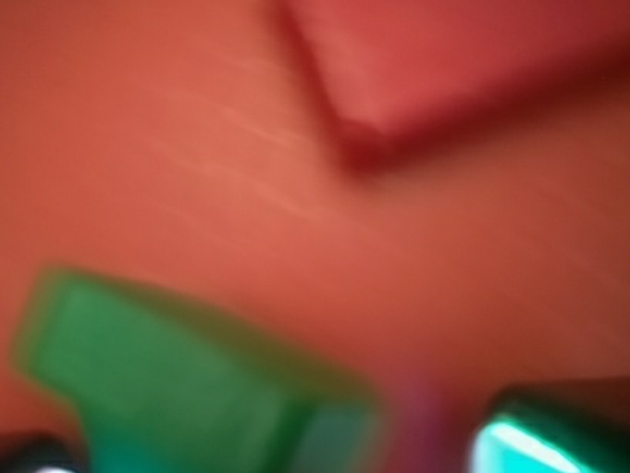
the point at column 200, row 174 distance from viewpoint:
0.08 m
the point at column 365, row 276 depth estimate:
0.08 m
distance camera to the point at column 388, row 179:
0.08 m
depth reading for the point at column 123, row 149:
0.08 m
